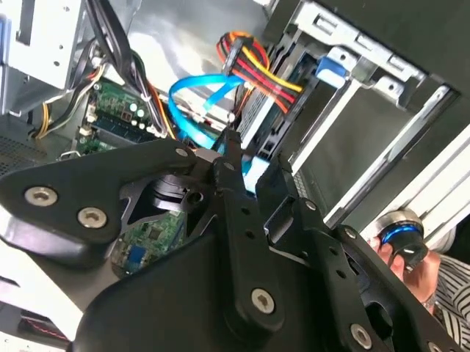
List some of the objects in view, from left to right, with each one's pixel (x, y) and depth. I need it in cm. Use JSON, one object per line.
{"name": "black cable bundle", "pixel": [79, 73], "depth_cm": 24.4}
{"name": "black cable bundle", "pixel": [81, 85], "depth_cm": 30.7}
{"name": "green circuit board", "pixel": [84, 146], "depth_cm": 34.9}
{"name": "green circuit board", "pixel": [111, 99], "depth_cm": 32.1}
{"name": "black cable bundle", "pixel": [111, 36], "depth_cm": 19.0}
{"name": "green circuit board", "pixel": [142, 245], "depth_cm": 43.9}
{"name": "open metal computer case", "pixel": [394, 134], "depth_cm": 19.0}
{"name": "blue flat cable", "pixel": [407, 228], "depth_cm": 40.6}

